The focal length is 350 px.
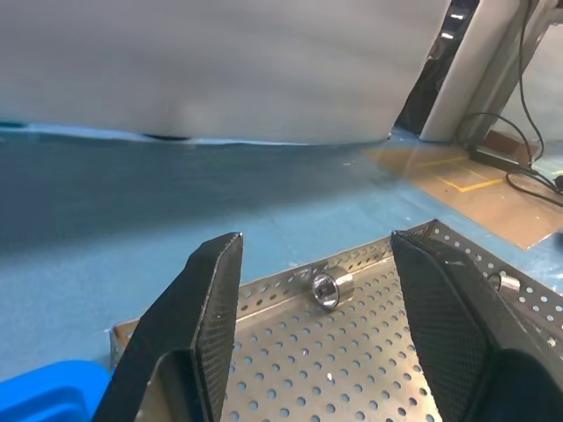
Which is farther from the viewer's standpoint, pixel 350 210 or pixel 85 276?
pixel 350 210

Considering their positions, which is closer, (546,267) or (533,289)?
(533,289)

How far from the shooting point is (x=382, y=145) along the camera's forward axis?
0.830 metres

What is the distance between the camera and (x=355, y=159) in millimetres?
699

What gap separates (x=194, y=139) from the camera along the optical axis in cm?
57.4

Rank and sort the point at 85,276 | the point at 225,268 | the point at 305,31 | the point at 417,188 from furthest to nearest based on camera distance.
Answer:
the point at 417,188, the point at 305,31, the point at 85,276, the point at 225,268

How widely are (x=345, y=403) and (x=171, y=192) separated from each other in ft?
0.996

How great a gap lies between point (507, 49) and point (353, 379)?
997mm

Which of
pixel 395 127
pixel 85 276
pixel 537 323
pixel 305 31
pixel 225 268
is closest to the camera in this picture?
pixel 225 268

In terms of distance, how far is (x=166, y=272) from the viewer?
30.5 centimetres

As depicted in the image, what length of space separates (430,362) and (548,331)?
37.7 cm

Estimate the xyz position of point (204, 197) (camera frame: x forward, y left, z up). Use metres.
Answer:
(0.433, 0.095, 0.017)

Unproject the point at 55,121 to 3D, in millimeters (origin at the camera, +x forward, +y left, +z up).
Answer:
(469, 309, 123)

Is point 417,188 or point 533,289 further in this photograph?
point 417,188

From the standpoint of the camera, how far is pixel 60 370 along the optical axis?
0.516 feet

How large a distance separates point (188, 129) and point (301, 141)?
23.4 centimetres

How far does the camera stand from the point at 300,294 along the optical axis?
1.035 feet

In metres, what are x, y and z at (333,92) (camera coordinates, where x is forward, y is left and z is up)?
(0.660, -0.100, 0.227)

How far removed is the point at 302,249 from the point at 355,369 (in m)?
0.149

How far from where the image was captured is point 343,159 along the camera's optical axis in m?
0.679

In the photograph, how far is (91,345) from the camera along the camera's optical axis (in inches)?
9.00

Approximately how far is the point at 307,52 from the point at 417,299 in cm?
56.7

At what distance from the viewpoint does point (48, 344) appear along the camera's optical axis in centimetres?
22.3
